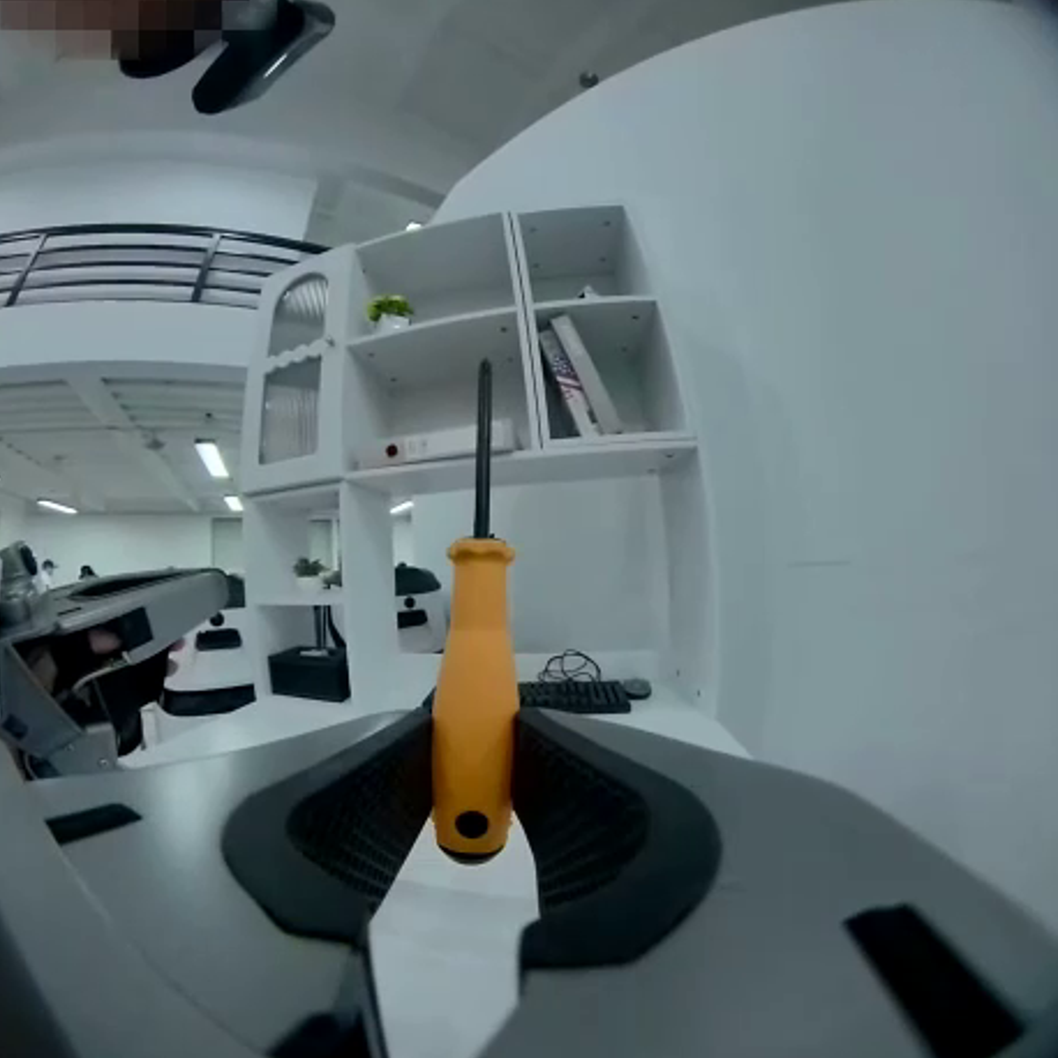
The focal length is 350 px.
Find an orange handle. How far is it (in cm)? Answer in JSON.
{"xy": [474, 712], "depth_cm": 9.9}
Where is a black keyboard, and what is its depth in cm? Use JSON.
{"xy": [537, 696], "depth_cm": 72.2}
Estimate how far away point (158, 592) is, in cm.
14.3
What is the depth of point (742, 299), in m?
0.655
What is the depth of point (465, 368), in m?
0.870
